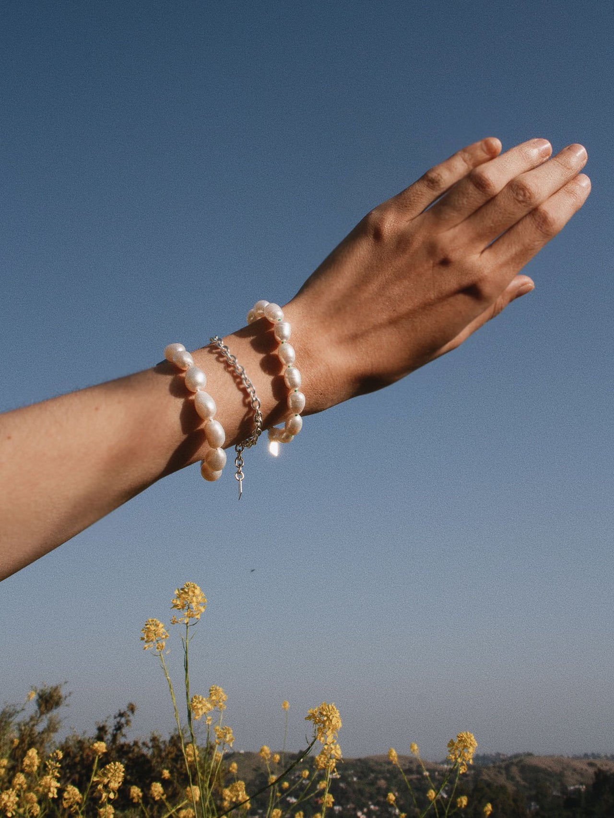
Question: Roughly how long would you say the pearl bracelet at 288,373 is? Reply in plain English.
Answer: End to end, the pearl bracelet at 288,373 spans about 69 mm.

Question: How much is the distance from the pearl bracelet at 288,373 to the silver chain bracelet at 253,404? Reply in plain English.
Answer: The real-world distance between the pearl bracelet at 288,373 and the silver chain bracelet at 253,404 is approximately 24 mm.

